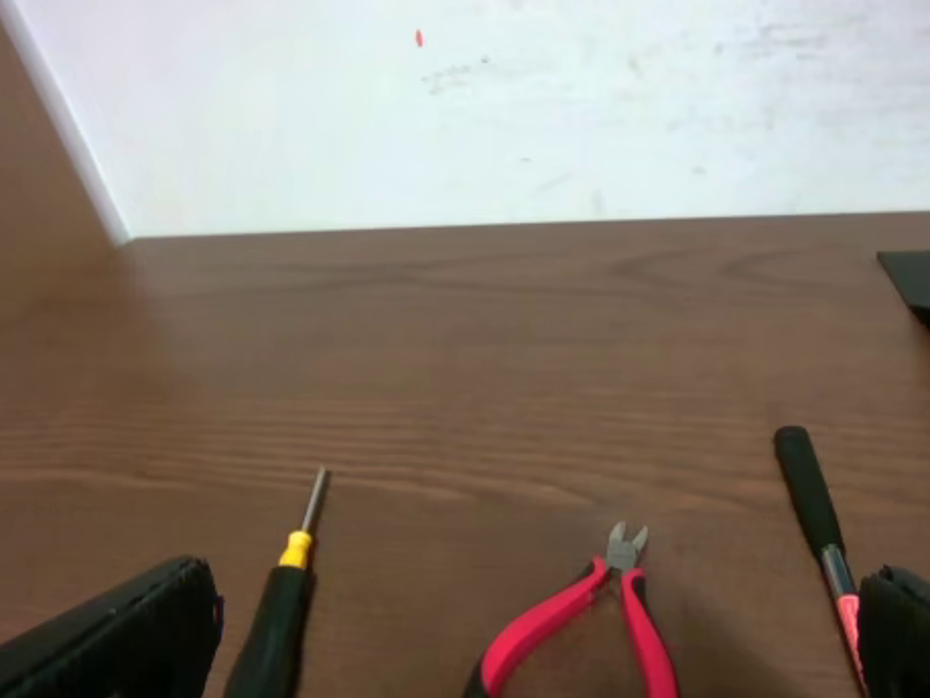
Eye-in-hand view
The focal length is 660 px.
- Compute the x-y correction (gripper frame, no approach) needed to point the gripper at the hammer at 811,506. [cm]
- right 12.6 centimetres, down 12.0 centimetres
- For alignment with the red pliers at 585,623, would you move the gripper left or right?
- right
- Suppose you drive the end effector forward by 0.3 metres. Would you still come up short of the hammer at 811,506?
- no
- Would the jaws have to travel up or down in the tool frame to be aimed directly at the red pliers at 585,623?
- down
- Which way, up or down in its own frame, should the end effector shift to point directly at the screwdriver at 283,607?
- down
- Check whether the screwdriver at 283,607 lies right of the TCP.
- no
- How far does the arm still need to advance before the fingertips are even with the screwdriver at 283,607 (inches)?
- 5.3 inches
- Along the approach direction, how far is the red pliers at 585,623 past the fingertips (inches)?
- 5.1 inches
